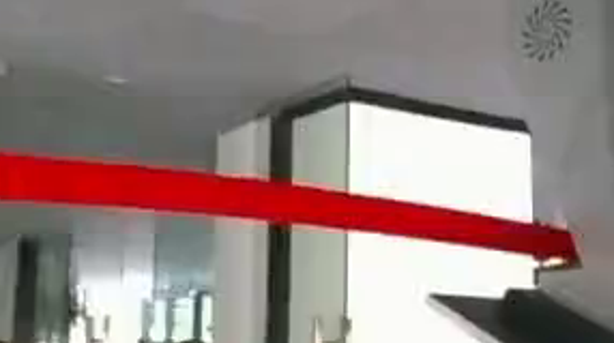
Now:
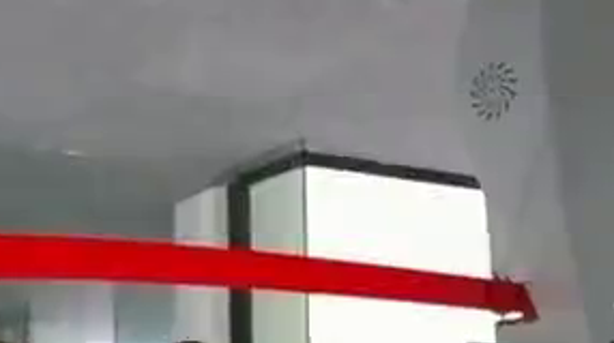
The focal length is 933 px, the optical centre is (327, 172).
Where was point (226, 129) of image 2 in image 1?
[271, 62]
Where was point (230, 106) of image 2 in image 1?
[276, 38]
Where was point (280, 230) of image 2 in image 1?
[321, 165]
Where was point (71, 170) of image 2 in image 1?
[116, 98]
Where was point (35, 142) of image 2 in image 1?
[80, 69]
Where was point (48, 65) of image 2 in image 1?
out of view
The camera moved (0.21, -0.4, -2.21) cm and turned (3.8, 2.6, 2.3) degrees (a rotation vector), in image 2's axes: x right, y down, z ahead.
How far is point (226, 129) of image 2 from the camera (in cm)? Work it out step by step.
Same point in image 1: (271, 62)
Lens distortion: small
Without the rotation = (271, 62) rotated by (-3.8, -2.6, -2.3) degrees = (226, 127)
Parallax in y = 127 - 129 = -2 px, too small to triangulate
Depth by eye ≈ 320.3 cm
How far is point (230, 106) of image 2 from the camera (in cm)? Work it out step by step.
Same point in image 1: (276, 38)
Lens distortion: small
Without the rotation = (276, 38) rotated by (-3.8, -2.6, -2.3) degrees = (230, 103)
Parallax in y = 103 - 106 = -3 px, too small to triangulate
Depth by eye ≈ 297.4 cm
